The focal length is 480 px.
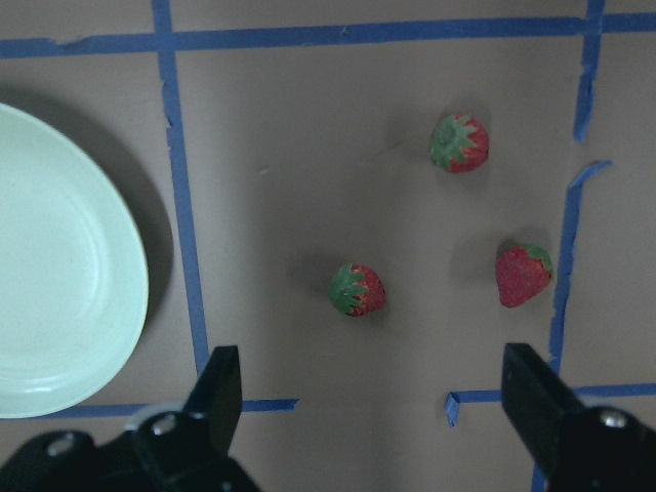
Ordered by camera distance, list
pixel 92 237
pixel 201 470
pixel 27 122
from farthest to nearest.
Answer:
pixel 92 237 → pixel 27 122 → pixel 201 470

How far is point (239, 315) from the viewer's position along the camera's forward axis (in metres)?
0.311

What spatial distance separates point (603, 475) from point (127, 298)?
0.273 meters

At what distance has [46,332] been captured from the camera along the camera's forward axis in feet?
1.007

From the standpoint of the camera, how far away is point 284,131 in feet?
0.907

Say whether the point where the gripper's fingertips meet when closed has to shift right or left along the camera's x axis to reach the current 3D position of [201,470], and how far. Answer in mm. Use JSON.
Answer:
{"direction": "left", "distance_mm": 34}

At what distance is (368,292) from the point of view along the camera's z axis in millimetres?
279

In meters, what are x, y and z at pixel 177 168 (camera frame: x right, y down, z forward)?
(-0.093, -0.044, 0.282)

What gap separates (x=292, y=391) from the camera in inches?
12.99

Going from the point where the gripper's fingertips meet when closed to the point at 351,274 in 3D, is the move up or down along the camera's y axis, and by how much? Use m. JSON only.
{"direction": "up", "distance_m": 0.021}

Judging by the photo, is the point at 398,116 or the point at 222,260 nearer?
the point at 398,116

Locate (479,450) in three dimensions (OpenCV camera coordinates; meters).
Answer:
(0.104, 0.150, 0.349)

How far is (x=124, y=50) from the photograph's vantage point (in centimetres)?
26.2

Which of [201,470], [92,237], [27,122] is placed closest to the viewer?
[201,470]

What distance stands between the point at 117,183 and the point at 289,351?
0.150 m

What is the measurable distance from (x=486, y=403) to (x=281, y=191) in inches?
8.07

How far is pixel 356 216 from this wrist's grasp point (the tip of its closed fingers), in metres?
0.145

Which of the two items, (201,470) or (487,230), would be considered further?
(487,230)

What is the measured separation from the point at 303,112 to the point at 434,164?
8.2 centimetres

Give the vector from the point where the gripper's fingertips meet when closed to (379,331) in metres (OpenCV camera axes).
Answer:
(0.017, 0.019, 0.158)

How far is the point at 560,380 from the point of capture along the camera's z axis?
122 mm

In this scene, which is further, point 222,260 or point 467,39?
point 222,260

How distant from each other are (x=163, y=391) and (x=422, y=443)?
18.6 cm

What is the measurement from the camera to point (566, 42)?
26.5cm

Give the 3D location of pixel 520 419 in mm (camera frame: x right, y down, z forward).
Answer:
(51, 49, 133)

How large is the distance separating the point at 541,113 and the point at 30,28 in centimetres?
28.7

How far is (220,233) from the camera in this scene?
0.294m
